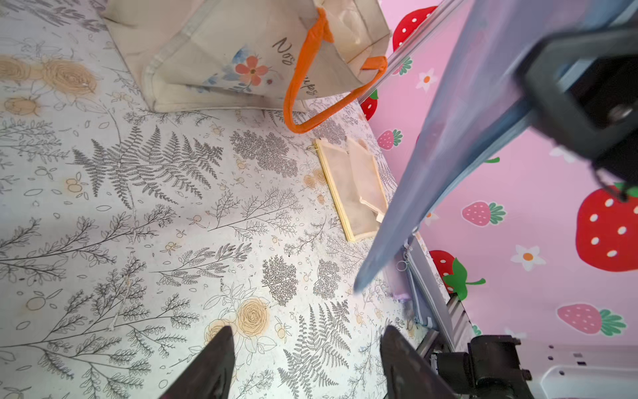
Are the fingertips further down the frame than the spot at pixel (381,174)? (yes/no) yes
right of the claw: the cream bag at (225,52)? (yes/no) no
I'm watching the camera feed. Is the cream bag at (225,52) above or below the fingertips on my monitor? above
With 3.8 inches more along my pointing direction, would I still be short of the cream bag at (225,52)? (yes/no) yes
